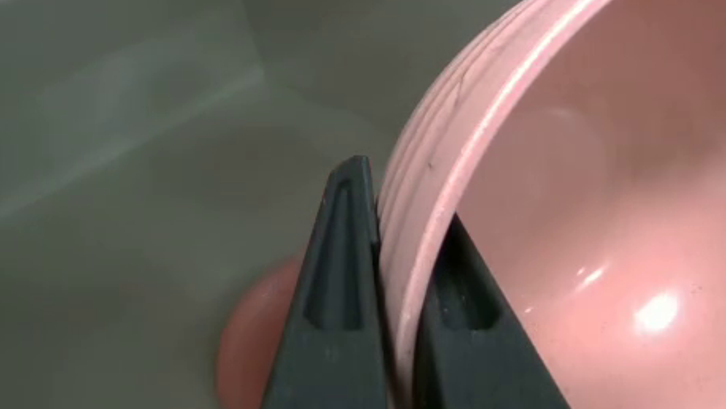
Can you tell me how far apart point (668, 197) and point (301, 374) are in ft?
0.47

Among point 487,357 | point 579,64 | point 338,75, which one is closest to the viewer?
point 487,357

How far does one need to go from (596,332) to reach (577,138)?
0.206 feet

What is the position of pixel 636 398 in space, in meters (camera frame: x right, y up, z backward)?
(0.083, -0.059, -0.161)

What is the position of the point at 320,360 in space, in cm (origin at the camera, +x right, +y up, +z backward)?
(-0.5, -2.1, -6.9)

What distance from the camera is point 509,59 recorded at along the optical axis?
0.08 m

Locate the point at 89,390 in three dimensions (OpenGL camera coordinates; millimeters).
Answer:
(-196, -134, -369)

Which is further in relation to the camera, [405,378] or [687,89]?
[687,89]

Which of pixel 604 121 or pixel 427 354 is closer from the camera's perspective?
pixel 427 354

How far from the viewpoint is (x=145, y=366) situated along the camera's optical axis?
14.98 inches

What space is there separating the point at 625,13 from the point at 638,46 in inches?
0.52

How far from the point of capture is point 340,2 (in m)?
0.48

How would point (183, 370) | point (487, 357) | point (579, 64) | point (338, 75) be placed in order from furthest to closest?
point (338, 75) → point (183, 370) → point (579, 64) → point (487, 357)

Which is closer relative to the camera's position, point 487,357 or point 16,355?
point 487,357

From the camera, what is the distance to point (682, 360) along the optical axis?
163 mm

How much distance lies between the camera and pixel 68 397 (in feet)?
1.20

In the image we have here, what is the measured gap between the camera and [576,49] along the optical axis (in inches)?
5.19

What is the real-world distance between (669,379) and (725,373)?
0.049ft

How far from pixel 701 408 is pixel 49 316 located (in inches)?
17.26

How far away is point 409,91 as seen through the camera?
48.3cm

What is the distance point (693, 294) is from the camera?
16.6 centimetres

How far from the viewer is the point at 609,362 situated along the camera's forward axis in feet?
0.54

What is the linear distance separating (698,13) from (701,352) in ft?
0.33
